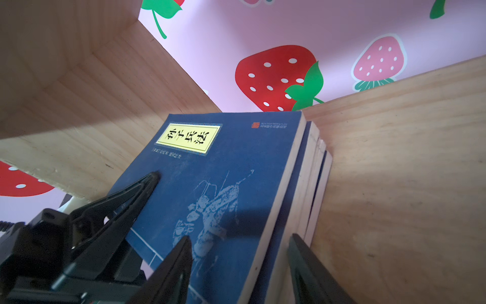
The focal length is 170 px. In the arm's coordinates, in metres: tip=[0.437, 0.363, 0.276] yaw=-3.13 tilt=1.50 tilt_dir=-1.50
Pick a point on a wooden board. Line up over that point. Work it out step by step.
Wooden board: at (399, 243)
Where the gripper would land: (238, 245)
Offset right in the image ≈ 0.068 m
Offset up in the image ≈ -0.005 m
Image right, in the arm's axes = (cos(yaw), sin(yaw)) = (cos(-3.13), sin(-3.13)) = (-1.000, -0.012)
Image up, in the arm's axes = (-sin(yaw), cos(yaw)) = (0.012, -1.000)
Move = offset right × image right + offset up × image up = 0.068 × (-1.000, -0.012) + (-0.005) × (0.012, -1.000) = (-0.068, 0.004) m
Goal = tip + move = (0.437, 0.363) + (-0.068, 0.004) = (0.369, 0.367) m
Distance to move = √((-0.068)² + 0.004²) = 0.068 m
Already lined up (within 0.02 m)? 0.068 ≥ 0.02, so no
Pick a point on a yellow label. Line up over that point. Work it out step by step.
Yellow label: at (191, 137)
Where the gripper would land: (238, 245)
Offset right in the image ≈ -0.034 m
Offset up in the image ≈ 0.105 m
Image right, in the arm's axes = (cos(yaw), sin(yaw)) = (cos(-3.13), sin(-3.13)) = (-1.000, -0.012)
Image up, in the arm's axes = (-sin(yaw), cos(yaw)) = (0.012, -1.000)
Move = offset right × image right + offset up × image up = -0.034 × (-1.000, -0.012) + 0.105 × (0.012, -1.000) = (0.035, -0.105) m
Goal = tip + move = (0.437, 0.363) + (0.035, -0.105) = (0.472, 0.258) m
Distance to move = √(0.035² + (-0.105)²) = 0.111 m
Already lined up (within 0.02 m)? 0.111 ≥ 0.02, so no
